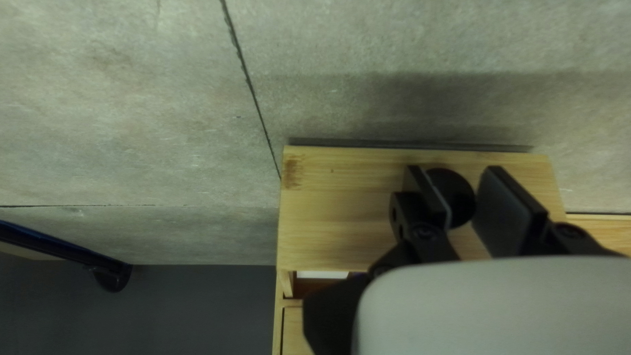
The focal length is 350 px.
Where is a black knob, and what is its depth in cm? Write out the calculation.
Pixel: (453, 196)
Opposite edges: (444, 168), (467, 221)
Size in the image = √((467 - 444)² + (221 - 168)²) = 58 px
Actual size ≈ 2.7 cm
Distance from the camera = focal length × actual size / size in the image = 350 × 2.7 / 58 = 16.3 cm
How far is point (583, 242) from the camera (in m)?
0.109
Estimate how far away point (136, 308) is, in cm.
60.7
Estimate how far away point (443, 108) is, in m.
0.179
